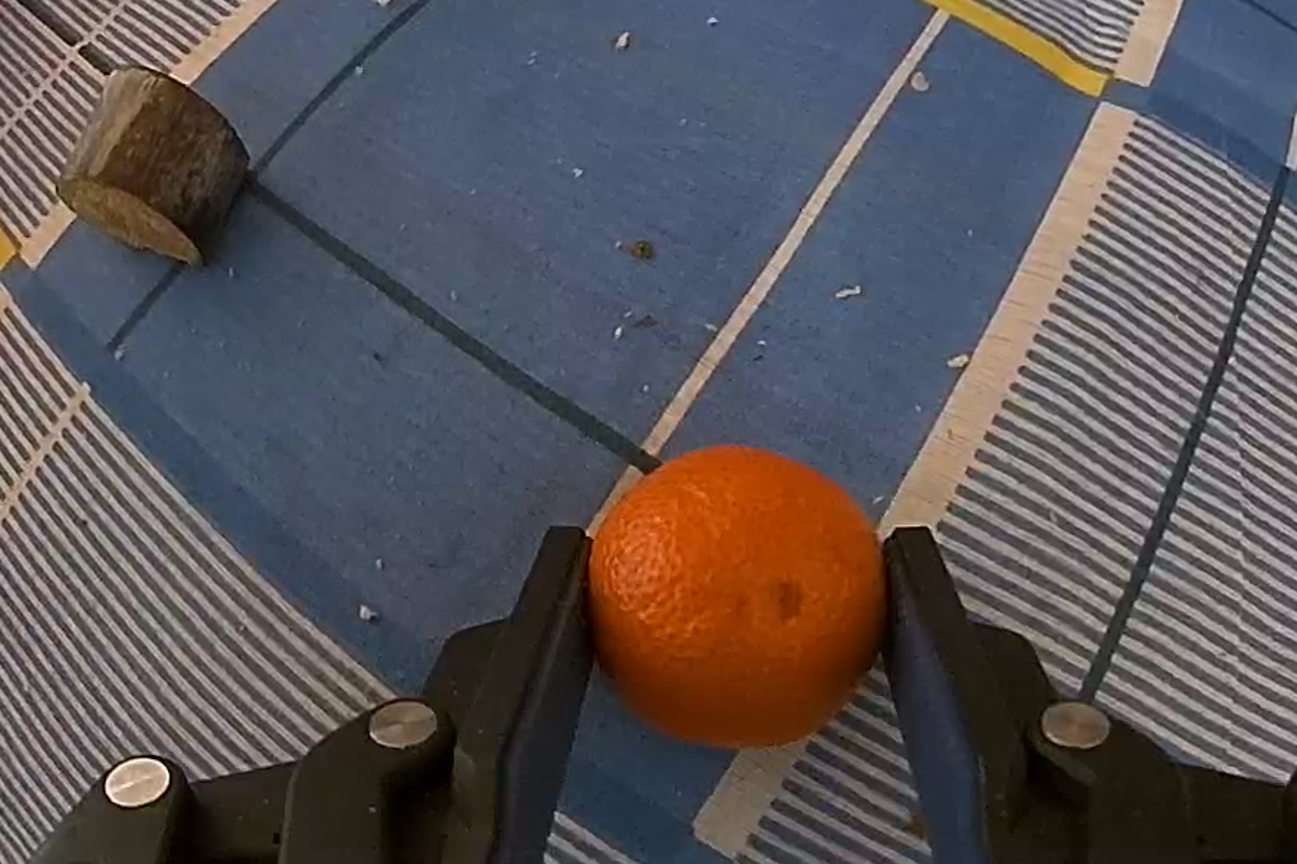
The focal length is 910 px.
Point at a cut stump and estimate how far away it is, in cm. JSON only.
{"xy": [152, 176], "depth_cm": 13.1}
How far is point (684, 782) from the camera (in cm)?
11.8
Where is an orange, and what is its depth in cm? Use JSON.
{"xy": [734, 568], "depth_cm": 10.1}
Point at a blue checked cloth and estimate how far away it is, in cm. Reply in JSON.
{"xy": [1119, 136], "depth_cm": 16.3}
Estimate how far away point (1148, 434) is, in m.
0.141
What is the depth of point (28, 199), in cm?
15.7
